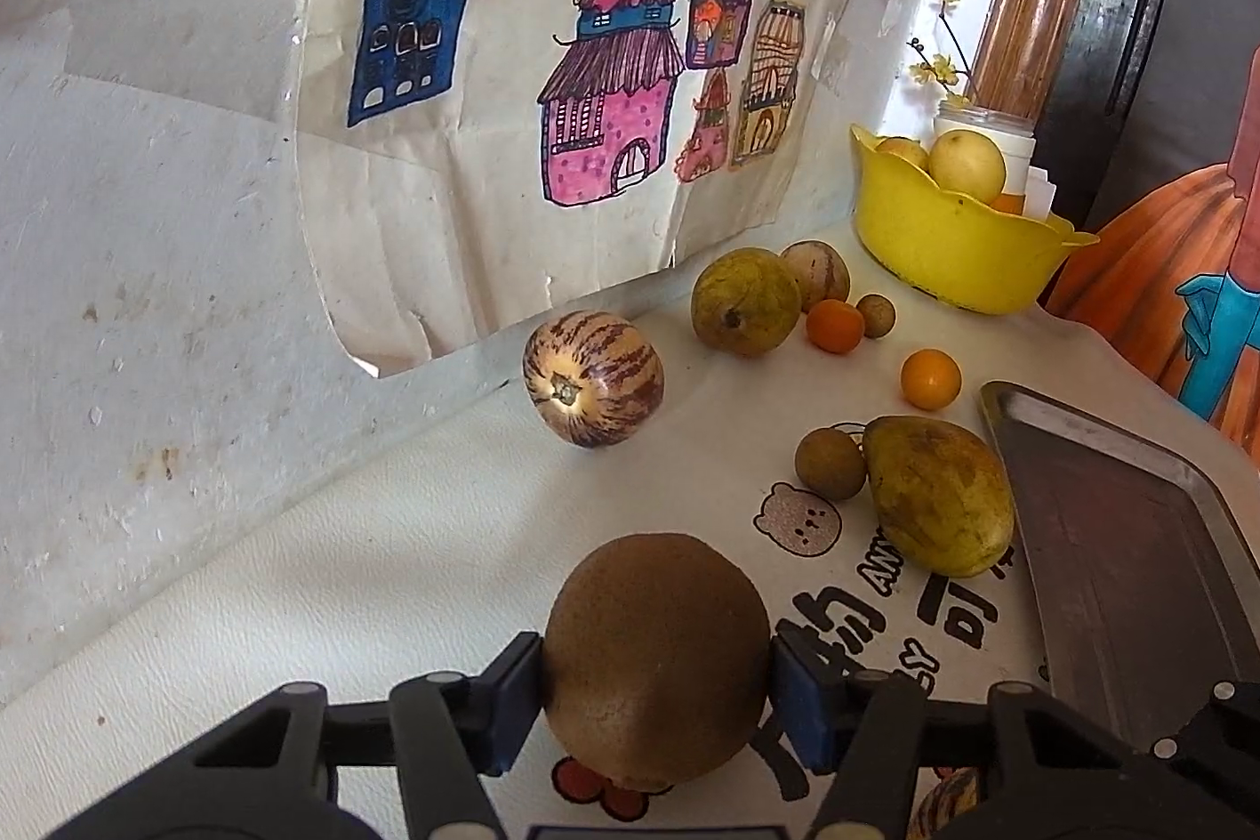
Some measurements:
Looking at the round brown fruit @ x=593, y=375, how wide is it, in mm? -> 52
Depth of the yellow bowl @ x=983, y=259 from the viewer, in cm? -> 42.2
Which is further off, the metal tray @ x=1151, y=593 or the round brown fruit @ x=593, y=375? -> metal tray
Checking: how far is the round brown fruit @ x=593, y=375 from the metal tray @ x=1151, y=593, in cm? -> 29.4
